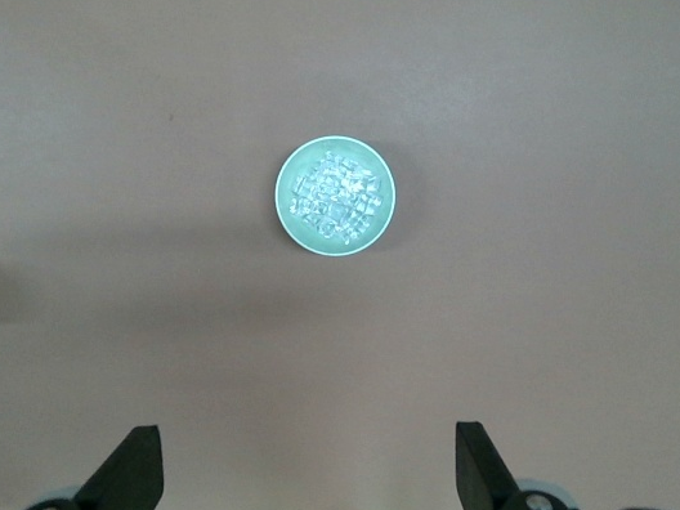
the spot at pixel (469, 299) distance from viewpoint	0.636 m.
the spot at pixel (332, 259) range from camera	0.627 m.
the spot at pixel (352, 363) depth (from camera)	0.656 m.
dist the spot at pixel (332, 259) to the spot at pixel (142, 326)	0.264 m.
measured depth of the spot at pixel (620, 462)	0.682 m.
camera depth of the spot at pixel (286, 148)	0.600 m.
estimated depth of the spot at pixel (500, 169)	0.601 m.
